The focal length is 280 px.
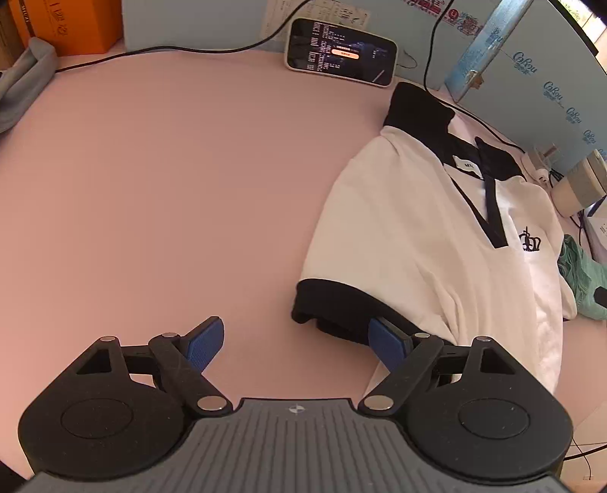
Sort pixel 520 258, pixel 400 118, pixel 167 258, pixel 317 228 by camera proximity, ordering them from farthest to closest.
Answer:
pixel 400 118 > pixel 520 258 > pixel 317 228 > pixel 167 258

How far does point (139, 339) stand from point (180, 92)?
238 mm

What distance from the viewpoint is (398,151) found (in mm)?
265

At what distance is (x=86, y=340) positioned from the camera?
0.461 ft

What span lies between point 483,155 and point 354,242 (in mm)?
280

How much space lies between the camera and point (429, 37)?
27.6 centimetres

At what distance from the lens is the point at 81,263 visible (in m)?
0.158

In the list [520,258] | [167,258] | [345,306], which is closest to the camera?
[345,306]

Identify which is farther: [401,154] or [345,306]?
[401,154]

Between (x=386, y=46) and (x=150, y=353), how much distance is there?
408mm

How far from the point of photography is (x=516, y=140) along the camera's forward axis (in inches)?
15.61

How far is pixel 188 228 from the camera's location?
188mm

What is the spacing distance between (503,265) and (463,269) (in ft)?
0.211

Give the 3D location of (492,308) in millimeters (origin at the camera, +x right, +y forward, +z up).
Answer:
(188, 217, -52)

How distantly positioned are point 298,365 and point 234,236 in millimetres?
97

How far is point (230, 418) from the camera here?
5.4 centimetres

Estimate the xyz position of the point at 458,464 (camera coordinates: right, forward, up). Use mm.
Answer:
(31, 36, -40)

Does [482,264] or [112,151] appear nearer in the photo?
[112,151]

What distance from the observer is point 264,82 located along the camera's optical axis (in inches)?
10.73

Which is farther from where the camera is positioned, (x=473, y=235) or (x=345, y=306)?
(x=473, y=235)

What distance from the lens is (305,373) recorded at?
16.8 centimetres

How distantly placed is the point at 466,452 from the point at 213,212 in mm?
197

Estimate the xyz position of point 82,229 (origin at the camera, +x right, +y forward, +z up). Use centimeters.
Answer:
(-15.7, 16.7, 1.8)
